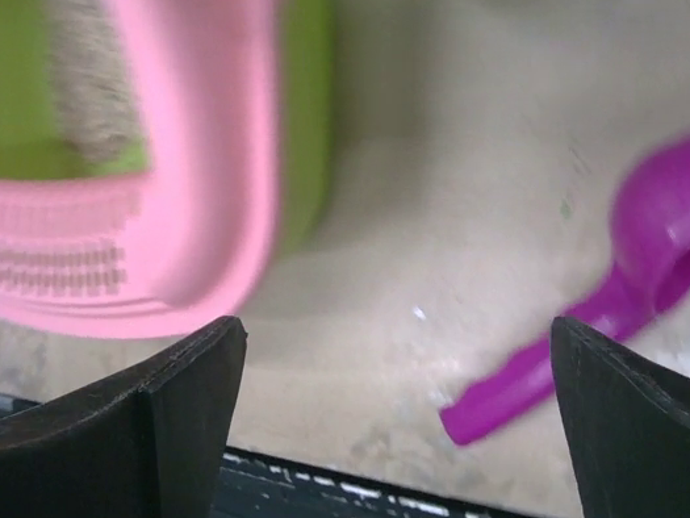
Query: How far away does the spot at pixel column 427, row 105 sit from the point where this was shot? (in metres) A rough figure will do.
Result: Estimated at 0.26 m.
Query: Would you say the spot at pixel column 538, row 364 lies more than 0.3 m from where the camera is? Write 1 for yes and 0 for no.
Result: 0
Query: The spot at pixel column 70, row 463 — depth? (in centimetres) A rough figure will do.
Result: About 8 cm.
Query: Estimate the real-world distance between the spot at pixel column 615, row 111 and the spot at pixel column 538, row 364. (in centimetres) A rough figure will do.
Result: Estimated: 11 cm.
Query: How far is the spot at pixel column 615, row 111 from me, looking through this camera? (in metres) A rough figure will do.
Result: It's about 0.22 m away.
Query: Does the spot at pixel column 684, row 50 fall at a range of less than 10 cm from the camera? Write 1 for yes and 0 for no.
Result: 0
